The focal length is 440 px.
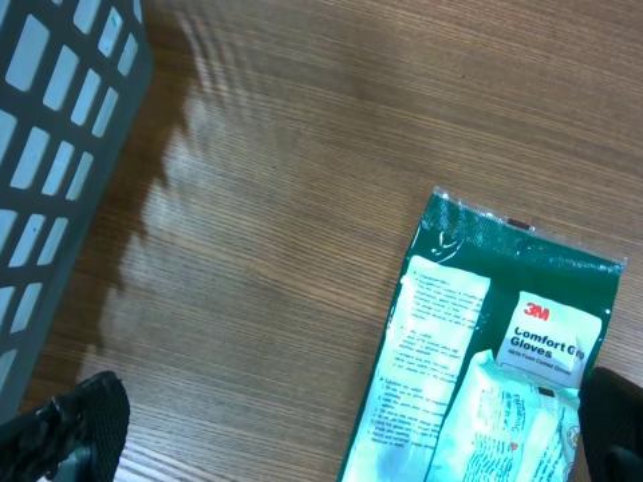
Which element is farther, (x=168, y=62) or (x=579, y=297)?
(x=168, y=62)

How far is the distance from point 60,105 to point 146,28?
12.6 cm

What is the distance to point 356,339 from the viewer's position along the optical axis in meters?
0.28

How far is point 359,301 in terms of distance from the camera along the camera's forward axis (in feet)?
0.92

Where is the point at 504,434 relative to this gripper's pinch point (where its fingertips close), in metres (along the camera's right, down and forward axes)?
(0.091, 0.070, 0.130)

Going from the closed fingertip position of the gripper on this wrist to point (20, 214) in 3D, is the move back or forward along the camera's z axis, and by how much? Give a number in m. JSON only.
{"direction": "forward", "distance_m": 0.107}

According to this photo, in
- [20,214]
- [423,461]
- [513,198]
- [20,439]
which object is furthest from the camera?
[513,198]

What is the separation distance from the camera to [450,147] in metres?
0.28

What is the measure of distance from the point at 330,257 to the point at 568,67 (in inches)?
8.21

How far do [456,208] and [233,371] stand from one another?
17.7 centimetres

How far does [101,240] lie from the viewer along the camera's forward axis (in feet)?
0.95

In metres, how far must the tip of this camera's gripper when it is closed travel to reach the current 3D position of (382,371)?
0.18

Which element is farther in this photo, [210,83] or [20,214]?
[210,83]

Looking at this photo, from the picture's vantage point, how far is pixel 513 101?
284 mm

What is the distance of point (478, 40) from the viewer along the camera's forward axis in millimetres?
287

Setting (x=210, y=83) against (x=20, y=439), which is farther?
(x=210, y=83)

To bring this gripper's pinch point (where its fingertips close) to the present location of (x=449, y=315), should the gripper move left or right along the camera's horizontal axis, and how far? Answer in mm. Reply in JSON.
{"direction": "right", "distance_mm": 73}

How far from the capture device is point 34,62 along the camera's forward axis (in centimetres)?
17.3

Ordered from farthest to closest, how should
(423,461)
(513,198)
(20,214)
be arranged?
1. (513,198)
2. (423,461)
3. (20,214)

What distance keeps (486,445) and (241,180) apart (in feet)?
0.71

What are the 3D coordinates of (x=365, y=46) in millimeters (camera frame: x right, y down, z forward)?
(30, -131, 290)

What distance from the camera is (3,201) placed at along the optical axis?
186 mm

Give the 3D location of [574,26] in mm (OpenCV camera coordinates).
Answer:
(174, -149, 286)

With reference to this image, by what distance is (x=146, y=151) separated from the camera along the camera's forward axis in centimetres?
29.2

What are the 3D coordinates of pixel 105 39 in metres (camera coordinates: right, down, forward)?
(-0.103, -0.097, 0.216)

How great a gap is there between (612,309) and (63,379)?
0.35 meters

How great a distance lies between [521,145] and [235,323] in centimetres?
22.2
